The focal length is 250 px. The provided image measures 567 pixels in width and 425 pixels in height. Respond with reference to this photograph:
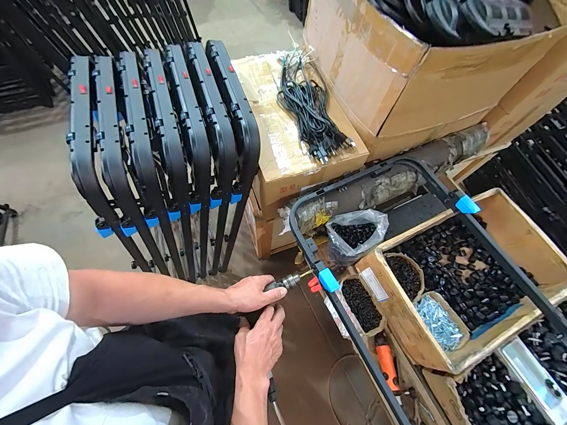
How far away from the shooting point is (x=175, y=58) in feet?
2.428

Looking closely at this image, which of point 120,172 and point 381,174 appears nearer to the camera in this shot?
point 120,172

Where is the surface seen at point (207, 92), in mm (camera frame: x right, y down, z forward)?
(-207, -326, 676)

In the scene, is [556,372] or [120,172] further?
[556,372]

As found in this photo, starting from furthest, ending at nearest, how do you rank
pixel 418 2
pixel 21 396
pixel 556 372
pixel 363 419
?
pixel 363 419 → pixel 556 372 → pixel 418 2 → pixel 21 396

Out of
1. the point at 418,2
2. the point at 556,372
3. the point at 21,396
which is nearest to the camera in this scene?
the point at 21,396

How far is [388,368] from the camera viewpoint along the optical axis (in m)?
0.735

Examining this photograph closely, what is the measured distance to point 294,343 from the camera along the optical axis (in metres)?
1.364

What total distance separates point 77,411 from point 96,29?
2514 mm

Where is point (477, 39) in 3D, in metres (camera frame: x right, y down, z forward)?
(0.417, -0.371, 0.532)

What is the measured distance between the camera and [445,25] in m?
0.509

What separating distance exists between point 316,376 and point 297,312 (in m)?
0.320

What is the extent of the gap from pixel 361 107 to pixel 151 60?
2.068 ft

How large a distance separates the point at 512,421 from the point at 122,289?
1.004m

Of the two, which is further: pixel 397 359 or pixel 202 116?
pixel 397 359

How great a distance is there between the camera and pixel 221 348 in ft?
2.023

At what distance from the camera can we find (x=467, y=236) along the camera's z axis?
2.984ft

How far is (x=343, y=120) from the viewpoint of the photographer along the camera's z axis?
827 millimetres

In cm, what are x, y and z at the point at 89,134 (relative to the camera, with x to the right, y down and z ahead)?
(-46.0, -18.4, 58.8)

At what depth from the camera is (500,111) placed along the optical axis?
90.2 centimetres

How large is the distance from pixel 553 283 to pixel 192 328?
109.3 cm

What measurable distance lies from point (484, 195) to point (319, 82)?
0.697 metres

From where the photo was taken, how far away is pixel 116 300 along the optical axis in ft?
1.327
